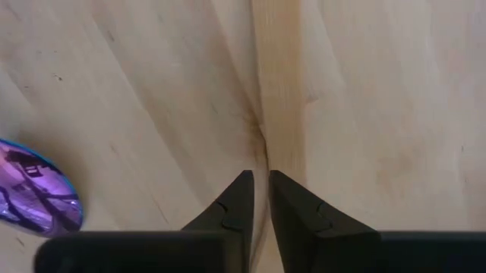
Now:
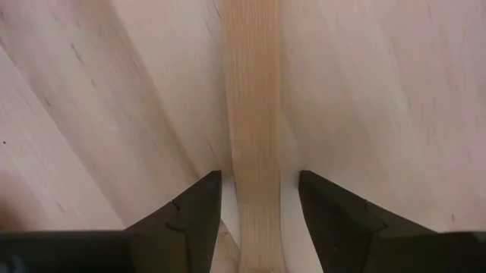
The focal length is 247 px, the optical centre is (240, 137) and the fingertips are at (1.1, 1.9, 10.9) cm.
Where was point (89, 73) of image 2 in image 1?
[157, 9]
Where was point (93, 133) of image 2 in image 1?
[158, 68]
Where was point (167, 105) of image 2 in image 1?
[228, 37]
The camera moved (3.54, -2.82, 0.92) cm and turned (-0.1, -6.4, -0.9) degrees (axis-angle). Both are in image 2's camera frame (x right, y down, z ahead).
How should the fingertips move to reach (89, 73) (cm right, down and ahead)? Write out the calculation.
Same point in image 1: (157, 9)
Lens distortion: small
With the camera's turn undone = (157, 9) rotated by (0.1, 6.4, 0.9) degrees = (189, 11)
Parallax in x = 189 - 89 = 100 px
Pixels from centre = 189 - 240 = -51 px
Depth = (focal length · move right - pixels from centre · move ahead) / parallax = (247 · 3.54 - (-51) · 0.92) / 100 = (874.38 - (-46.92)) / 100 = 921.3 / 100 = 9.2 cm
Right of the camera = (x - centre x) · depth / focal length = (89 - 240) · 9.2 / 247 = -5.6 cm
Down from the camera = (y - centre y) · depth / focal length = (73 - 137) · 9.2 / 247 = -2.4 cm
Offset = (right, down, depth) - fingertips = (-5.6, -2.4, 9.2) - (1.1, 1.9, 10.9) = (-6.7, -4.3, -1.7) cm
If I closed now, would that point be between the fingertips? no
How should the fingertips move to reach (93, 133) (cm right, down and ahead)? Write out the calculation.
Same point in image 1: (158, 68)
Lens distortion: small
With the camera's turn undone = (158, 68) rotated by (0.1, 6.4, 0.9) degrees = (189, 69)
Parallax in x = 189 - 93 = 96 px
Pixels from centre = 189 - 240 = -51 px
Depth = (focal length · move right - pixels from centre · move ahead) / parallax = (247 · 3.54 - (-51) · 0.92) / 96 = (874.38 - (-46.92)) / 96 = 921.3 / 96 = 9.6 cm
Right of the camera = (x - centre x) · depth / focal length = (93 - 240) · 9.6 / 247 = -5.7 cm
Down from the camera = (y - centre y) · depth / focal length = (133 - 137) · 9.6 / 247 = -0.2 cm
Offset = (right, down, depth) - fingertips = (-5.7, -0.2, 9.6) - (1.1, 1.9, 10.9) = (-6.8, -2.1, -1.3) cm
If I closed now, would that point be between the fingertips? no
